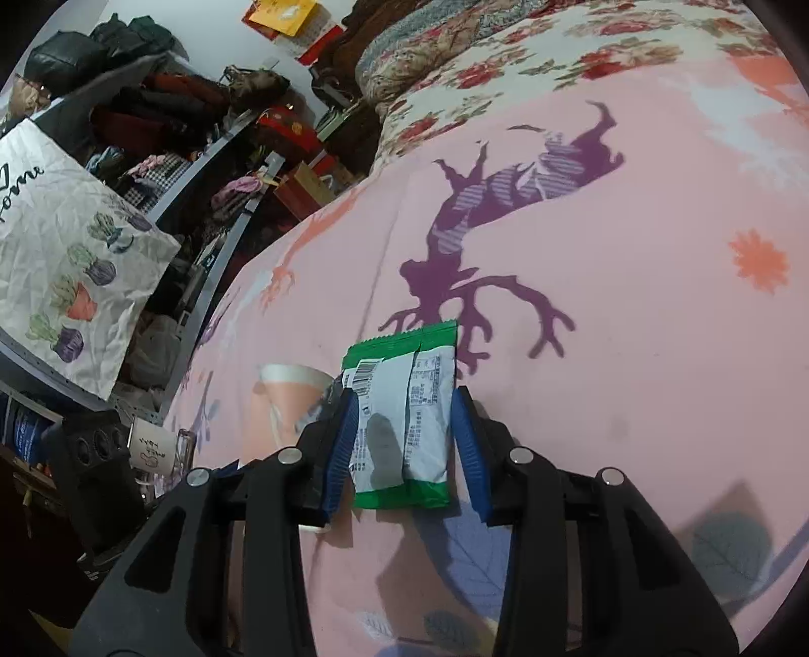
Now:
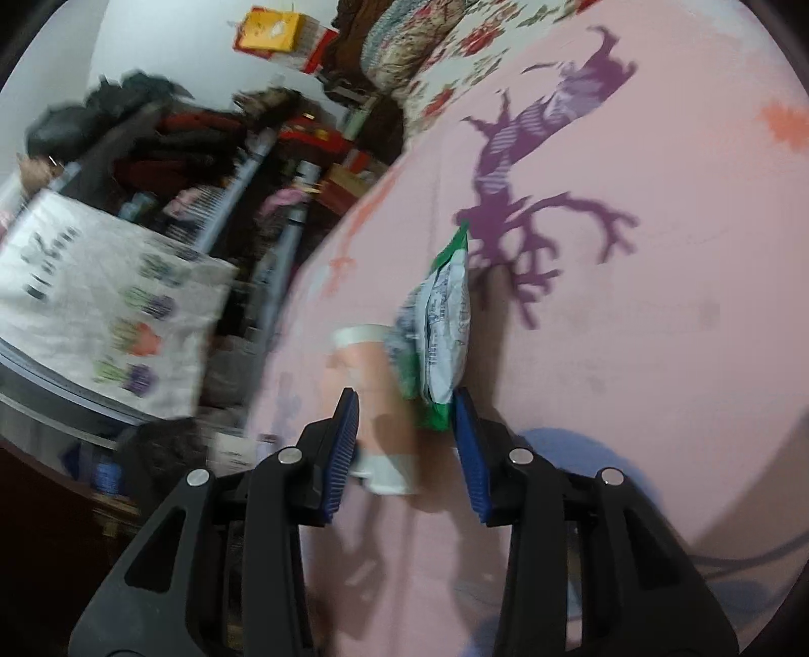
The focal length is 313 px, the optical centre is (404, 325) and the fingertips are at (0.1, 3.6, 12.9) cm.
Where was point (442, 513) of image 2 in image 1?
[349, 549]
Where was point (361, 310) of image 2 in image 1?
[291, 333]
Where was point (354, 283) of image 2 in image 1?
[290, 300]
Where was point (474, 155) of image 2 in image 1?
[436, 205]
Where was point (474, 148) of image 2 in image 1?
[438, 197]
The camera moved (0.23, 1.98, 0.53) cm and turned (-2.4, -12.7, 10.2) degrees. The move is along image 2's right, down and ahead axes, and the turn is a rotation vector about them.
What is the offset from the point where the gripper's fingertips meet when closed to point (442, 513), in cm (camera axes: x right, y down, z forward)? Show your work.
Match in image 1: (349, 549)
Lens distortion: too large to triangulate
Depth ~ 11.9 cm
Right of the camera ~ 1.7 cm
Down from the camera ~ 8.3 cm
Offset = (right, down, depth) - fingertips = (1.7, 8.3, 11.9) - (0.1, 3.6, 12.9) = (1.6, 4.7, -1.0) cm
Between the fingers? no
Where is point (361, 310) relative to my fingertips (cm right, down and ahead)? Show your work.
Match in image 1: (291, 333)
Lens distortion: small
Corrected for the turn = (291, 333) rotated by (2.4, 12.7, -10.2) degrees = (366, 333)
Parallax in y = 333 - 310 = 23 px
Pixels from centre = 333 - 325 = 8 px
Depth = (focal length * move down - pixels from centre * move ahead) / parallax = (313 * 1.98 - 8 * 0.53) / 23 = (619.74 - 4.24) / 23 = 615.5 / 23 = 26.8 cm
Right of the camera = (x - centre x) * depth / focal length = (361 - 404) * 26.8 / 313 = -3.7 cm
Down from the camera = (y - centre y) * depth / focal length = (310 - 325) * 26.8 / 313 = -1.3 cm
Offset = (right, down, depth) - fingertips = (-3.7, -1.3, 26.8) - (0.1, 3.6, 12.9) = (-3.8, -4.9, 13.9) cm
Between the fingers? no
